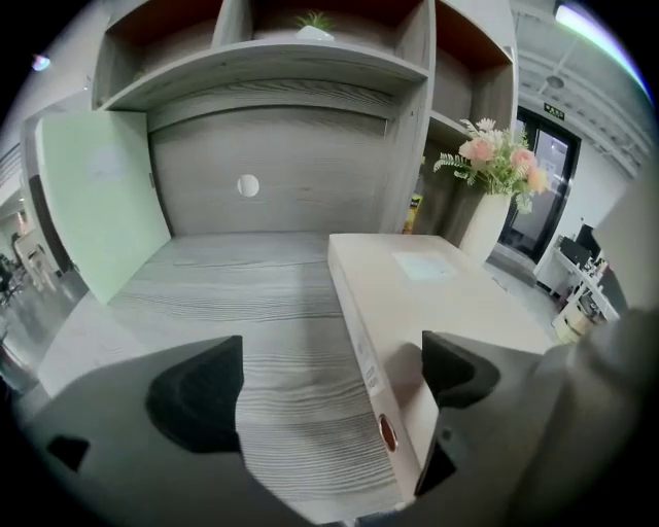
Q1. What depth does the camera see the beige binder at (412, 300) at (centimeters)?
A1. about 13.7 cm

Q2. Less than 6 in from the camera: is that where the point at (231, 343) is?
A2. yes

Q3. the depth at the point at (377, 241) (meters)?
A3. about 0.234 m

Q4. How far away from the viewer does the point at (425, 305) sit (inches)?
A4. about 5.3 in

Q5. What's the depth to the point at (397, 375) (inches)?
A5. about 3.8 in

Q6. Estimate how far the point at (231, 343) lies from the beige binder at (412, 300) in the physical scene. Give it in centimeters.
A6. about 15.3 cm

